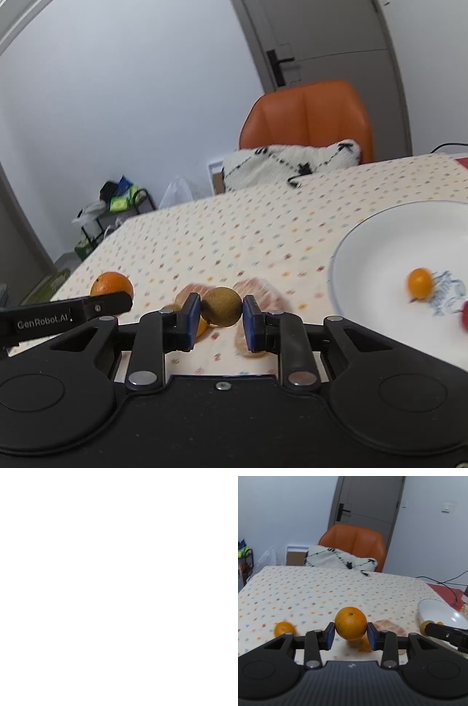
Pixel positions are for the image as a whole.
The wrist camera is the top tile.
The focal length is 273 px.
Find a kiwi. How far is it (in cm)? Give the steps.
Pixel: (221, 306)
Edges: (221, 287), (221, 327)
Apparent span = 327 - 287 = 40 px
Physical span ~ 2.0 cm
Distance = focal length * physical span / apparent span = 273 * 2.0 / 40 = 13.7 cm
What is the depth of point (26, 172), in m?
2.085
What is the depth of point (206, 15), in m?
1.244
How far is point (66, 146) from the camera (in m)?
1.878
